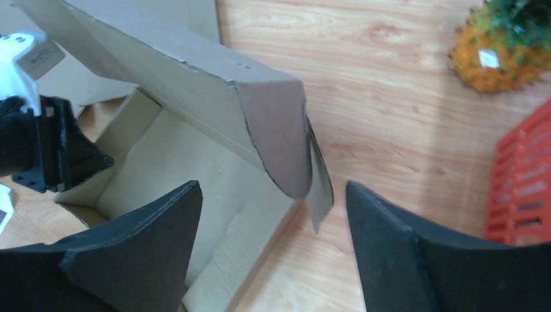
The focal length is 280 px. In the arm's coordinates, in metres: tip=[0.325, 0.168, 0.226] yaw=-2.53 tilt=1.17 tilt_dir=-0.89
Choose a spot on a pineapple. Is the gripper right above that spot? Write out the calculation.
Pineapple: at (499, 53)
Spot straight below the gripper: (300, 215)
Gap right in the picture ≈ 0.214 m
Gap up in the picture ≈ 0.148 m
Picture right, in the arm's axes = (cos(yaw), sin(yaw)) = (cos(-2.53), sin(-2.53)) = (-0.819, -0.574)
Picture up, in the arm's axes = (-sin(yaw), cos(yaw)) = (0.574, -0.819)
Move = gap right × picture right + gap up × picture up = 0.214 × (-0.819, -0.574) + 0.148 × (0.574, -0.819) = (-0.090, -0.244) m
Target = tip + move = (0.325, 0.168) + (-0.090, -0.244) = (0.235, -0.076) m
Distance to move = √((-0.090)² + (-0.244)²) = 0.260 m
Lined up (within 0.02 m)? 0.260 ≥ 0.02, so no
